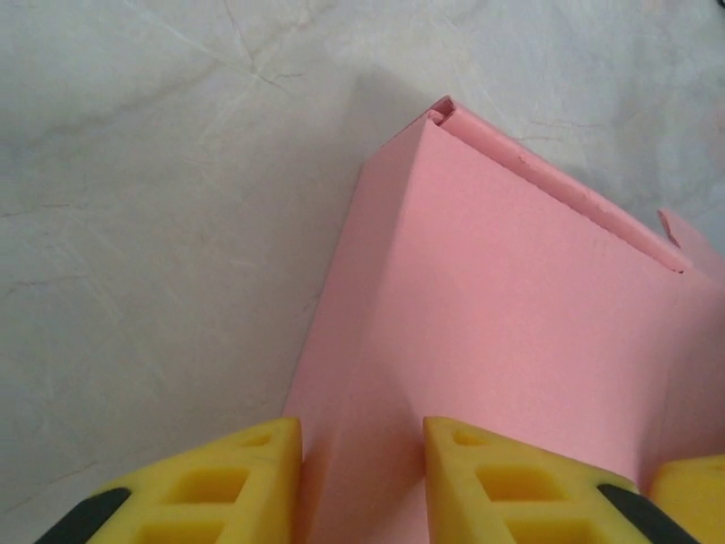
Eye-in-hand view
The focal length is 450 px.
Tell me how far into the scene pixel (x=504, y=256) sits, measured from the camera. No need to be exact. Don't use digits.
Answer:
eleven centimetres
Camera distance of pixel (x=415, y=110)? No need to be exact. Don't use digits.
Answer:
fifteen centimetres
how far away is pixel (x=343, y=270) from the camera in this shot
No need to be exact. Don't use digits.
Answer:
twelve centimetres
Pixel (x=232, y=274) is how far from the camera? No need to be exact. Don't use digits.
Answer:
twelve centimetres
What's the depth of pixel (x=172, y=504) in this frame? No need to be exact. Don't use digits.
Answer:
six centimetres
